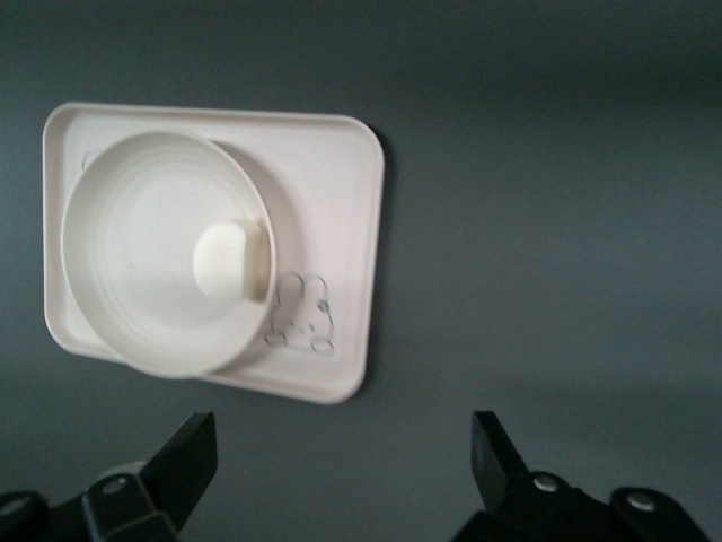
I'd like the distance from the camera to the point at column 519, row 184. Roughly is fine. 308 mm
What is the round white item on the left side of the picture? It is a white bowl.
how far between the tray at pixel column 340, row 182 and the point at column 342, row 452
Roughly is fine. 221 mm
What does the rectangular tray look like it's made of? Probably plastic
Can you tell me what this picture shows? A white bowl with a small pale object inside it sits on a light tray with a cartoon drawing, on a dark grey surface, with black gripper fingers at the bottom.
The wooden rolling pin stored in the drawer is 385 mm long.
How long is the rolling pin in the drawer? 385 mm
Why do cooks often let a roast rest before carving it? Resting helps the meat hold on to its juices when it is cut.
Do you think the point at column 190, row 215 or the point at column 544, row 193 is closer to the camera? the point at column 544, row 193
